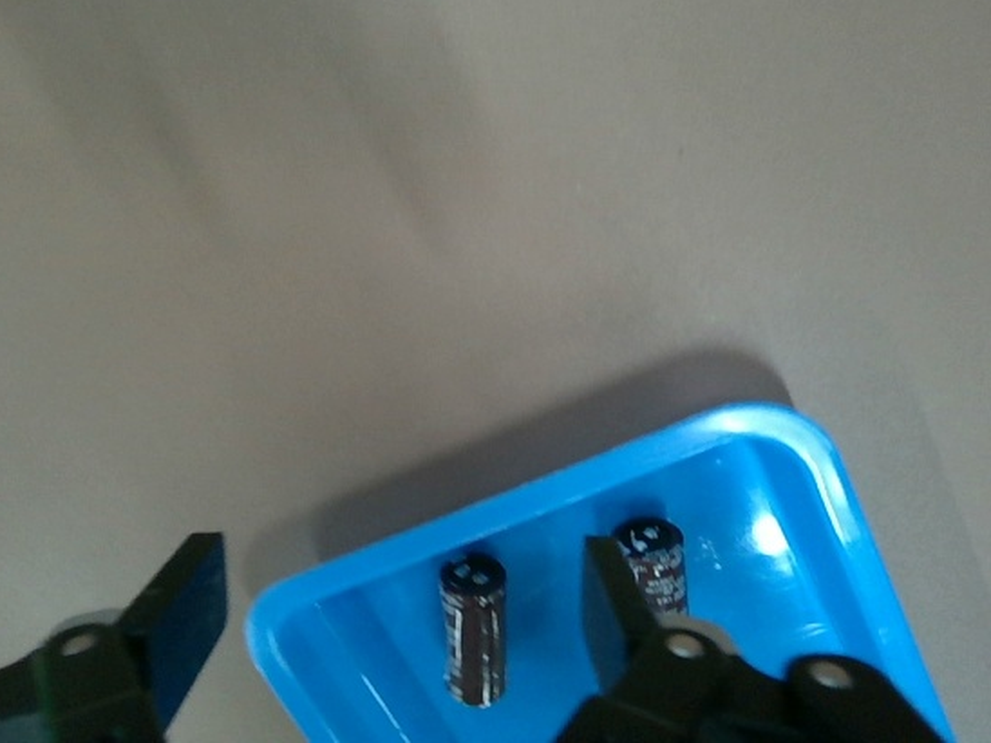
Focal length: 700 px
- Left or right: where is the blue tray near x=785, y=570 relative to the jaws?
- That's right.
- how far is the capacitor near x=471, y=579 off the gripper centerline, left or right (inches)?
- I'd say 0.8 in right.
- What forward distance along the gripper's axis separates the fingertips from the blue tray near x=785, y=570 (inches)?
- 5.5 in along the approach axis.
- What is the remaining forward travel for the fingers to reach the capacitor near x=471, y=579 (inches)?
- 5.2 in forward.
